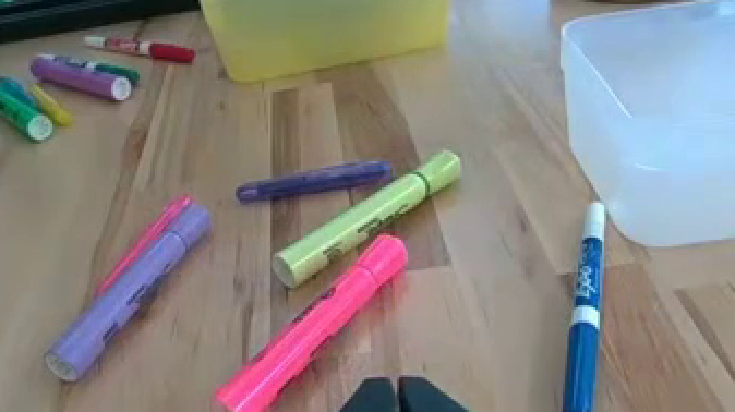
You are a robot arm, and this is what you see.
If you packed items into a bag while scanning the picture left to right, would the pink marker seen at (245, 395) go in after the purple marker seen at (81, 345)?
yes
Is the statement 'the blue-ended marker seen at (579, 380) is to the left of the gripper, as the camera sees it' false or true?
false
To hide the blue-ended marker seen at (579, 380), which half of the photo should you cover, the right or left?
right
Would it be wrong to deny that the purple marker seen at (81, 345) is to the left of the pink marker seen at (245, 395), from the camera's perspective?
yes
